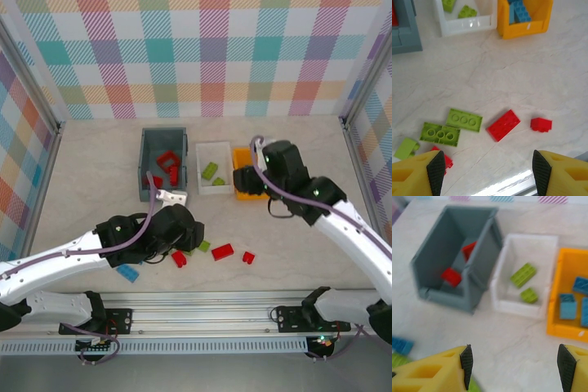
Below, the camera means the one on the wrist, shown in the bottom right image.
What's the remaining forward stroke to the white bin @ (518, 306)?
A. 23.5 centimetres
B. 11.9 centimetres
A
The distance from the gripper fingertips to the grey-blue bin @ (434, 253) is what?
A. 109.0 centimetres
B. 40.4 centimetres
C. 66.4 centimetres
B
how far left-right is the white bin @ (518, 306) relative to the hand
1.1 centimetres right
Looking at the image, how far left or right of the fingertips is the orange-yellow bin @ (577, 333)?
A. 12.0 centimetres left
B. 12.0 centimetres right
B
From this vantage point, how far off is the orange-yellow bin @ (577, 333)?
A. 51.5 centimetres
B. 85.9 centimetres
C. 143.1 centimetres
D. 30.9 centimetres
D
